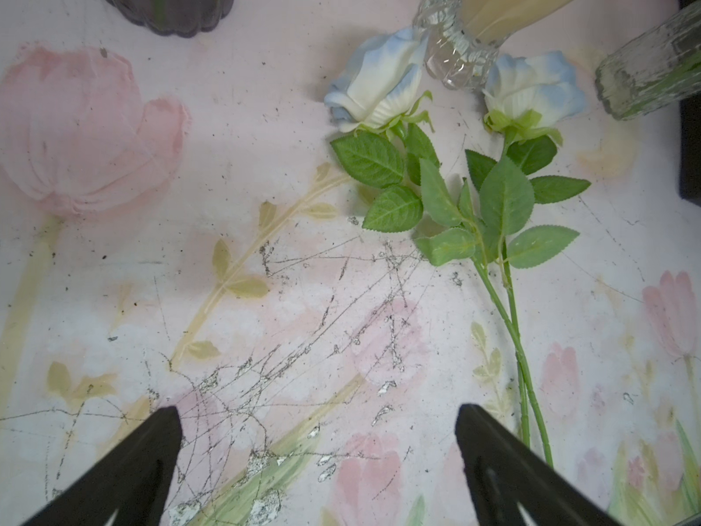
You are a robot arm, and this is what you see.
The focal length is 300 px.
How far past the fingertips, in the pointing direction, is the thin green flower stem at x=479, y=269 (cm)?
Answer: Roughly 16.5 centimetres.
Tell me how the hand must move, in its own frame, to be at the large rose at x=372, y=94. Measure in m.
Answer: Right: 0.038 metres, up: 0.090 metres, forward: 0.169 metres.
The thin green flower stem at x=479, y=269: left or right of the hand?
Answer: Right.
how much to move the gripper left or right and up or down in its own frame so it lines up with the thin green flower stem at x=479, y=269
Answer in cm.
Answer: Right: 14.3 centimetres, down: 3.9 centimetres.
